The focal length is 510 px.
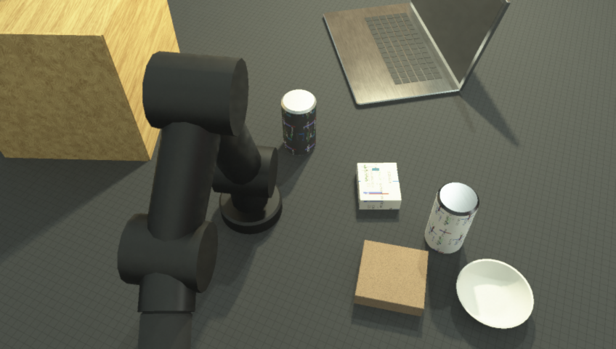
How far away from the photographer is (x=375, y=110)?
1.097 metres

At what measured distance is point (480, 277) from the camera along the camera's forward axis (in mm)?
833

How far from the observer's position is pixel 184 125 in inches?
21.22

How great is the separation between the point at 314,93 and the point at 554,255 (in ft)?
1.915

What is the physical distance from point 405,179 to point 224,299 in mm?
408

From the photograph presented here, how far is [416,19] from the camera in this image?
128.9 centimetres

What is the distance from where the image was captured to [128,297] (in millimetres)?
823

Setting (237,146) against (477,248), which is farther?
(477,248)

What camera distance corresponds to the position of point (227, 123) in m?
0.531

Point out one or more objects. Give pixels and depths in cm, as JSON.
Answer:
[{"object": "can", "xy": [298, 121], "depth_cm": 93.7}, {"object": "box", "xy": [392, 278], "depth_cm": 81.0}, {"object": "laptop", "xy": [412, 46], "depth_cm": 121.5}]

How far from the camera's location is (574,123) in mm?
1066

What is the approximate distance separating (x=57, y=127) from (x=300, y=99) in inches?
18.00

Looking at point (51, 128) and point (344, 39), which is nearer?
point (51, 128)

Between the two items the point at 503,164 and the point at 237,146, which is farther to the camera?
the point at 503,164

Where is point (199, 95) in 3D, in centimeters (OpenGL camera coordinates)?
(-11.2, 8.1, -52.0)

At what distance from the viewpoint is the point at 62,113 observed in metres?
0.913

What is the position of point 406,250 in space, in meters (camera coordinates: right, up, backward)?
(0.164, -0.127, -0.842)

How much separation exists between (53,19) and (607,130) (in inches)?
42.23
